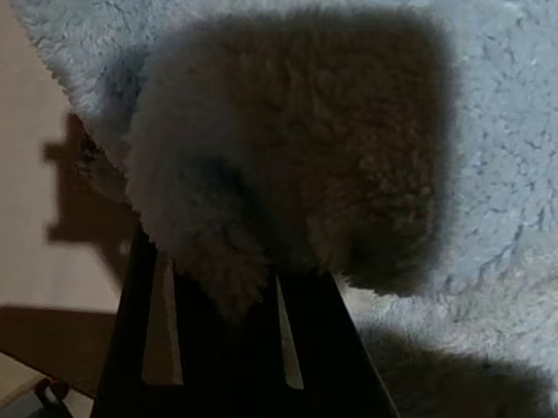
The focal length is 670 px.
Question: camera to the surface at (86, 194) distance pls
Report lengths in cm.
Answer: 16.5

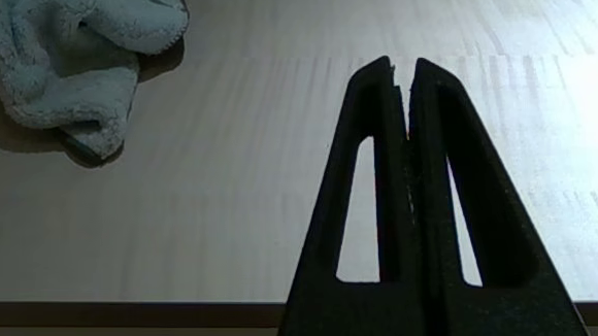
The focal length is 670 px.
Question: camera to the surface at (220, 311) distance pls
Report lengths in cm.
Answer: 32.3

